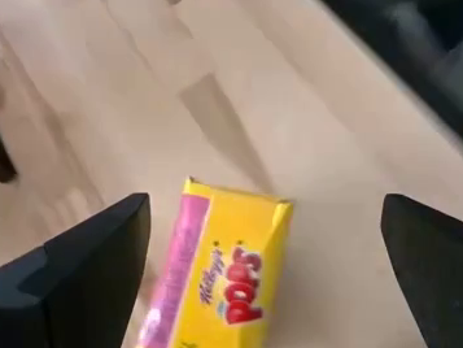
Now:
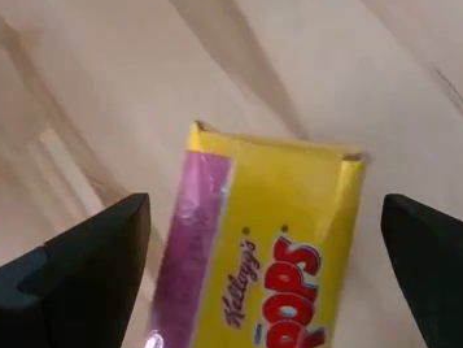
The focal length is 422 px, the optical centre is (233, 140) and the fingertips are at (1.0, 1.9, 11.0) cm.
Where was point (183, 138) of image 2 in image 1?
[180, 189]
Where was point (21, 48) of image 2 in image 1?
[60, 127]
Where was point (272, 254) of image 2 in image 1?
[232, 258]
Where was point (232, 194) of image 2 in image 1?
[209, 220]
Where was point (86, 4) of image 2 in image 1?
[114, 96]
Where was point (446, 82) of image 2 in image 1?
[381, 160]
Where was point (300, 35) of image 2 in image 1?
[276, 124]
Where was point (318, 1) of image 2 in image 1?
[291, 100]
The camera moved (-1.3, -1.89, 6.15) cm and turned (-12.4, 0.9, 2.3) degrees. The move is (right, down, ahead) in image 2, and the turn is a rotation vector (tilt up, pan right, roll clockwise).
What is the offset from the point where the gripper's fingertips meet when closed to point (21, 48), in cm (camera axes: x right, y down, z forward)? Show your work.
Same point in image 1: (60, 127)
Lens distortion: small
Without the rotation = (60, 127) rotated by (12.4, -0.9, -2.3) degrees = (45, 41)
Shift in x = 45 − 21 = 24 px
Pixels from centre = 45 − 233 = -188 px
Depth = (focal length × move right − pixels from centre × move ahead) / shift = (422 × (-1.3) − (-188) × 6.15) / 24 = (-548.6 − (-1156.2)) / 24 = 607.6 / 24 = 25.3 cm
Right of the camera ≈ -12.9 cm
Down from the camera ≈ -5.6 cm
From the fingertips = (right, down, depth) − fingertips = (-12.9, -5.6, 25.3) − (1.0, 1.9, 11.0) = (-13.9, -7.5, 14.3) cm
Would the fingertips close on that exact spot? no
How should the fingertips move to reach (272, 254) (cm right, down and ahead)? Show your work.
Same point in image 1: (232, 258)
Lens distortion: small
Without the rotation = (232, 258) rotated by (12.4, -0.9, -2.3) degrees = (228, 164)
Shift in y = 164 − 254 = -90 px
Pixels from centre = 164 − 140 = 24 px
Depth = (focal length × move down − pixels from centre × move ahead) / shift = (422 × (-1.89) − 24 × 6.15) / (-90) = (-797.58 − 147.6) / (-90) = -945.18 / (-90) = 10.5 cm
Right of the camera = (x − centre x) × depth / focal length = (272 − 233) × 10.5 / 422 = 1.0 cm
Down from the camera = (y − centre y) × depth / focal length = (254 − 140) × 10.5 / 422 = 2.8 cm
From the fingertips = (right, down, depth) − fingertips = (1.0, 2.8, 10.5) − (1.0, 1.9, 11.0) = (0.0, 0.9, -0.5) cm
Would the fingertips close on that exact spot? yes
